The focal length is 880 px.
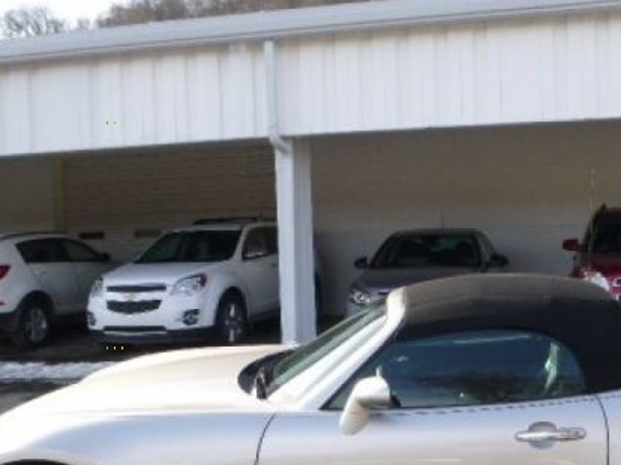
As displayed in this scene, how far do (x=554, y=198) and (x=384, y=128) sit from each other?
593cm

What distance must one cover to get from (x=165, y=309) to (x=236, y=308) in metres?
1.07

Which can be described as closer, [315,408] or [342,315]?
[315,408]

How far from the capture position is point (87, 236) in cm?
1677

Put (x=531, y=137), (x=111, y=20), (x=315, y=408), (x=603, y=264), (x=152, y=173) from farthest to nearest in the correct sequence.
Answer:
1. (x=111, y=20)
2. (x=152, y=173)
3. (x=531, y=137)
4. (x=603, y=264)
5. (x=315, y=408)

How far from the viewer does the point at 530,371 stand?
10.9ft

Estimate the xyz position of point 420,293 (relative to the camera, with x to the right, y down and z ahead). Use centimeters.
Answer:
(48, 27, 382)

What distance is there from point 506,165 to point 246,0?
731 inches

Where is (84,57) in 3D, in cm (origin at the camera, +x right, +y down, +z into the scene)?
(-238, -186, 983)

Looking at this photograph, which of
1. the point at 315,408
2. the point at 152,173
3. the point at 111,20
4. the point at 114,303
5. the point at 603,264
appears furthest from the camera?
the point at 111,20

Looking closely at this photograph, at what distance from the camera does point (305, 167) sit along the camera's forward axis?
949 centimetres

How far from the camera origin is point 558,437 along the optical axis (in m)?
3.08

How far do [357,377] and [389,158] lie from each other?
37.4 feet

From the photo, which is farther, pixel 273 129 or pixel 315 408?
pixel 273 129

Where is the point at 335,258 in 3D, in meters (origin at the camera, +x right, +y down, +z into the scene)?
(0.43, 0.44, 14.84)

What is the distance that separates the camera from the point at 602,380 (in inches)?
126

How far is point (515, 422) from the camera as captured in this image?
10.3 feet

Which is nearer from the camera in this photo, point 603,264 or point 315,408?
point 315,408

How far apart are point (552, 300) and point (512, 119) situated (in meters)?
4.90

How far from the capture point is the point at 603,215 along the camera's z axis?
33.0 ft

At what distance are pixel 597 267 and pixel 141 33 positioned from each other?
525 cm

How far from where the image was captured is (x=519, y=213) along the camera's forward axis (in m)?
13.8

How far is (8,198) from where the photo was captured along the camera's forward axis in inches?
692
